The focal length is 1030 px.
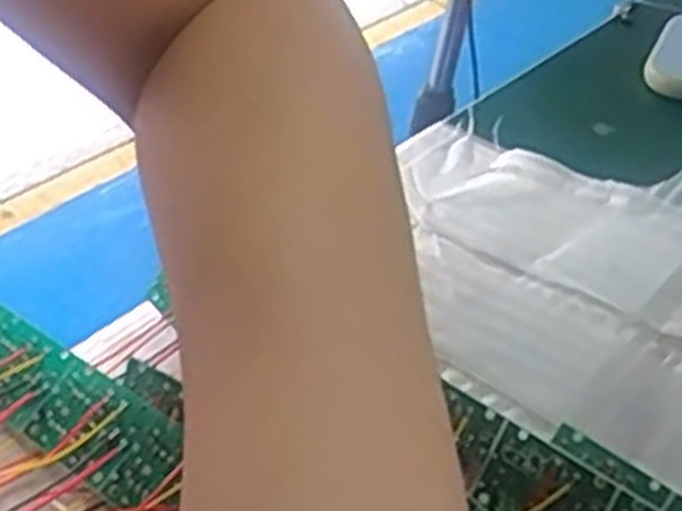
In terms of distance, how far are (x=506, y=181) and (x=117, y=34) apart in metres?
0.17

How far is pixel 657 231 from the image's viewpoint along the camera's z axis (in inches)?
15.28

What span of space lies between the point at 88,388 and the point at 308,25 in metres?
0.12

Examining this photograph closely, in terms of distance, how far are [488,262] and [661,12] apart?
0.24m

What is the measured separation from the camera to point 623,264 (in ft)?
1.23

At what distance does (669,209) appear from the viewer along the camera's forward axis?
15.38 inches

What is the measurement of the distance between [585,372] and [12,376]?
0.18 meters

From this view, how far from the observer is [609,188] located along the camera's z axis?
1.321 ft

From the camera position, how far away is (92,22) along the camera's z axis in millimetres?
314

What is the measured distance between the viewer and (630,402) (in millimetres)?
324

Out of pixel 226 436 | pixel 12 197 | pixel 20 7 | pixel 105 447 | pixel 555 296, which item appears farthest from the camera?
pixel 12 197

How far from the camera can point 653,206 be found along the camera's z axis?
0.39 metres

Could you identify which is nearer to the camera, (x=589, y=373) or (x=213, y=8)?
(x=213, y=8)

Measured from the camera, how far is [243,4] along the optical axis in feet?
0.97

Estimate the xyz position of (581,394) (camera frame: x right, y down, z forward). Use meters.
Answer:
(0.077, 0.044, 0.326)

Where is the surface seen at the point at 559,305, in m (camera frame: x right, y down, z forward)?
(0.076, 0.017, 0.358)

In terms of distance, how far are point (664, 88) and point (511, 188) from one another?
129 mm

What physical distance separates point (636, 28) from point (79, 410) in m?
0.39

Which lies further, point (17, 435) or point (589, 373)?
point (589, 373)

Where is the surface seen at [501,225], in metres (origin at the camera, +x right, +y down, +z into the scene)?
(0.061, -0.012, 0.392)

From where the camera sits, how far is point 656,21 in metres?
0.54

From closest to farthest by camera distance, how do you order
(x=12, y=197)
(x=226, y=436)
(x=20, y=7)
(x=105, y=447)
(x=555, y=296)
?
(x=226, y=436), (x=105, y=447), (x=20, y=7), (x=555, y=296), (x=12, y=197)

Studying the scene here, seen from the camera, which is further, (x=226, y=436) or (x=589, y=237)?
(x=589, y=237)
